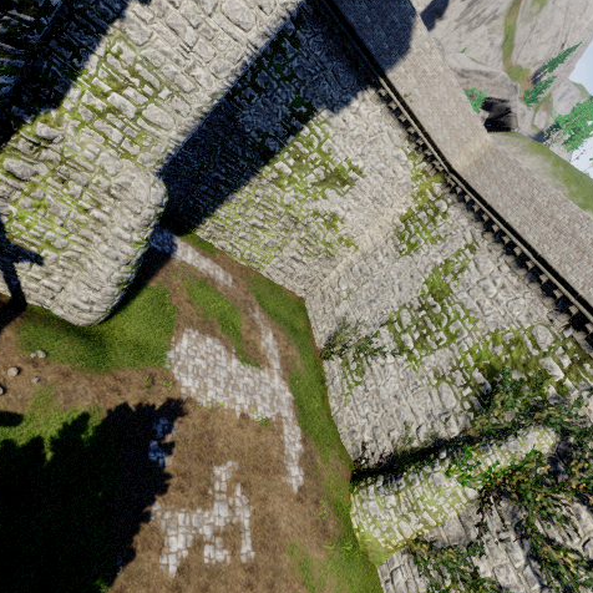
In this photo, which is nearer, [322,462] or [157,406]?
[157,406]

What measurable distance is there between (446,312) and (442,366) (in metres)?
2.99

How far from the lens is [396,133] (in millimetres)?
22506

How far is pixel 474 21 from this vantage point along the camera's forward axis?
230ft

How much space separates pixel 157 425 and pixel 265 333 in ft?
29.7

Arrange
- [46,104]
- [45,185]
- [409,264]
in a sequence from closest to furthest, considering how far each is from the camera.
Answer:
[46,104]
[45,185]
[409,264]

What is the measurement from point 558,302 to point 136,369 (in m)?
17.9

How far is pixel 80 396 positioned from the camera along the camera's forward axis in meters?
12.7

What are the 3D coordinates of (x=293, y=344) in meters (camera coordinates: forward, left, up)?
(23.80, 0.18, -2.82)

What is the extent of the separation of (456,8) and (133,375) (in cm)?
8555

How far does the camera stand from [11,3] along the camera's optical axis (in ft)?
25.9

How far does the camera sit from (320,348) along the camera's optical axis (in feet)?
86.5

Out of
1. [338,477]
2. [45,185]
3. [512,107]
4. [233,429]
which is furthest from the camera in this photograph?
[512,107]

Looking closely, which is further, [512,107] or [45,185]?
[512,107]

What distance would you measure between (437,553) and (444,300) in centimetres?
1164

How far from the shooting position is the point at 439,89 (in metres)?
20.6

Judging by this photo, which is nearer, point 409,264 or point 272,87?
point 272,87

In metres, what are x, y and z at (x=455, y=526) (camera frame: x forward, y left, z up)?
(16.75, -6.61, -9.53)

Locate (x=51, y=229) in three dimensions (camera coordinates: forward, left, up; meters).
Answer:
(12.57, 7.70, 2.11)

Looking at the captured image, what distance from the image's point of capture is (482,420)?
17.5m

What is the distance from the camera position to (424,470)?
17.6 metres

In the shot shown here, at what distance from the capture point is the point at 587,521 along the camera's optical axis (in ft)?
46.0

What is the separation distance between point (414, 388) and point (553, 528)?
779 cm
